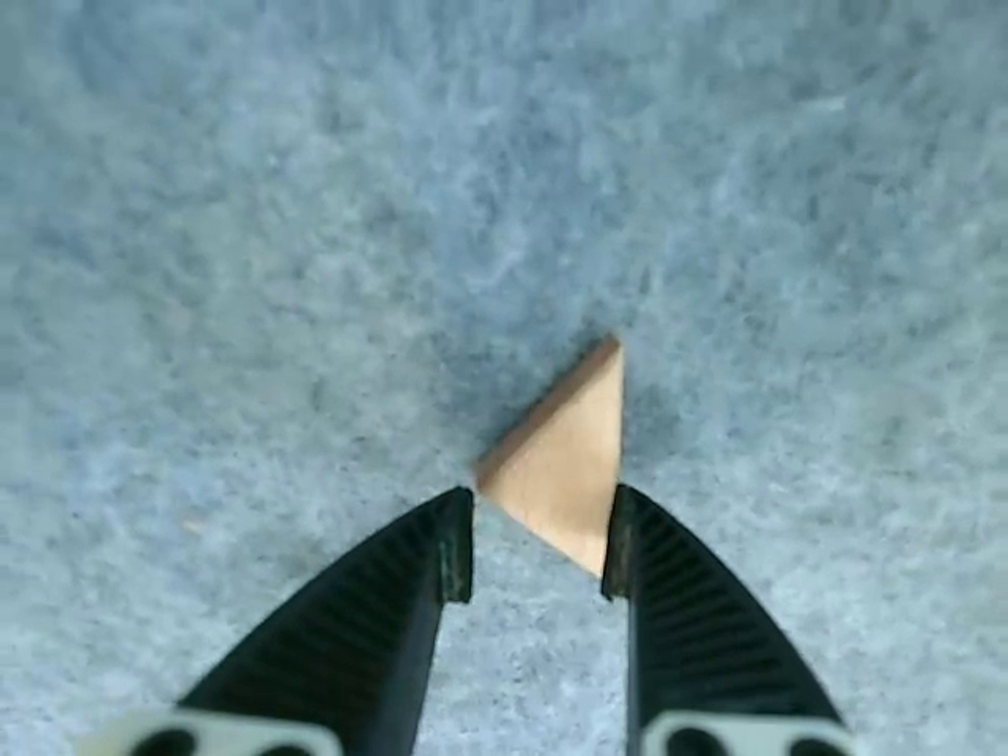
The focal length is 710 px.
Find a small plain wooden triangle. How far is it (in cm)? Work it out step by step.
Pixel: (552, 473)
Edge pixels: (501, 439), (619, 459)
Apparent size = sqrt((619 - 501)**2 + (459 - 439)**2) = 120 px
Real size ~ 2.1 cm
Depth = focal length * real size / apparent size = 710 * 2.1 / 120 = 12.4 cm
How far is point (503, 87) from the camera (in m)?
0.102
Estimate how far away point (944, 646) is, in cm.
14.9
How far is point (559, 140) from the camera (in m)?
0.105
